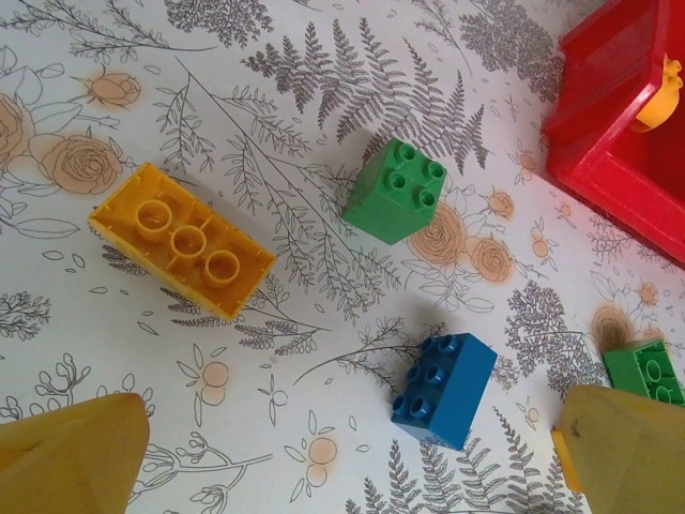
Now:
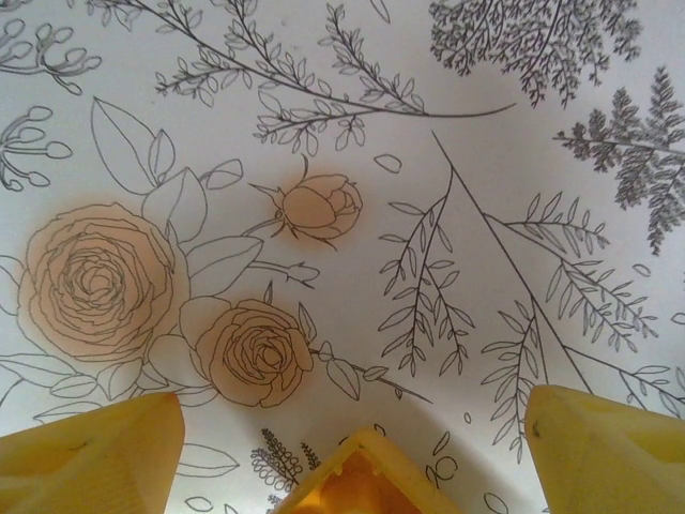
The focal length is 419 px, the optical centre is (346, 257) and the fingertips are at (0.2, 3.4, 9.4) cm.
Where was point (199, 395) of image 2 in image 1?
[46, 189]
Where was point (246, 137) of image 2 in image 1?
[64, 53]
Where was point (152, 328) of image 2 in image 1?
[9, 152]
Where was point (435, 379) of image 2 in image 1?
[197, 173]
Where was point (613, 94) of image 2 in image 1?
[265, 45]
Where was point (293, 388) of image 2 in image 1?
[111, 182]
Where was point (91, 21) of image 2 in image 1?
out of view
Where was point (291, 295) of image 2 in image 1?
[103, 133]
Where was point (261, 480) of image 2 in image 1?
[97, 237]
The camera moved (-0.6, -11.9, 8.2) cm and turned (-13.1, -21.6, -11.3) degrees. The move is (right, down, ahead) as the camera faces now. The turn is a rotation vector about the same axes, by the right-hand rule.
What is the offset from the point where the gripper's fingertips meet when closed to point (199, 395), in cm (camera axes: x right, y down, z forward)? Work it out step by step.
Match in image 1: (46, 189)
Lens distortion: small
Corrected for the turn = (46, 189) rotated by (13.1, 21.6, 11.3) degrees = (254, 66)
Disparity in y = 66 - 395 = -329 px
Pixels from centre = 66 - 257 = -191 px
Depth = (focal length × move down - pixels from centre × move ahead) / disparity = (419 × (-11.9) - (-191) × 8.2) / (-329) = (-4986.1 - (-1566.2)) / (-329) = -3419.9 / (-329) = 10.4 cm
Right of the camera = (x - centre x) × depth / focal length = (199 - 346) × 10.4 / 419 = -3.6 cm
Down from the camera = (y - centre y) × depth / focal length = (395 - 257) × 10.4 / 419 = 3.4 cm
From the fingertips = (right, down, depth) - fingertips = (-3.6, 3.4, 10.4) - (0.2, 3.4, 9.4) = (-3.8, 0.0, 1.0) cm
Is that point where the fingertips would close? maybe
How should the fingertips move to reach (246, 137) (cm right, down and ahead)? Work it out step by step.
Match in image 1: (64, 53)
Lens distortion: small
Corrected for the turn = (64, 53) rotated by (13.1, 21.6, 11.3) degrees = (281, -77)
Disparity in y = -77 - 137 = -214 px
Pixels from centre = -77 - 257 = -334 px
Depth = (focal length × move down - pixels from centre × move ahead) / disparity = (419 × (-11.9) - (-334) × 8.2) / (-214) = (-4986.1 - (-2738.8)) / (-214) = -2247.3 / (-214) = 10.5 cm
Right of the camera = (x - centre x) × depth / focal length = (246 - 346) × 10.5 / 419 = -2.5 cm
Down from the camera = (y - centre y) × depth / focal length = (137 - 257) × 10.5 / 419 = -3.0 cm
From the fingertips = (right, down, depth) - fingertips = (-2.5, -3.0, 10.5) - (0.2, 3.4, 9.4) = (-2.7, -6.4, 1.1) cm
Is that point where the fingertips would close? no
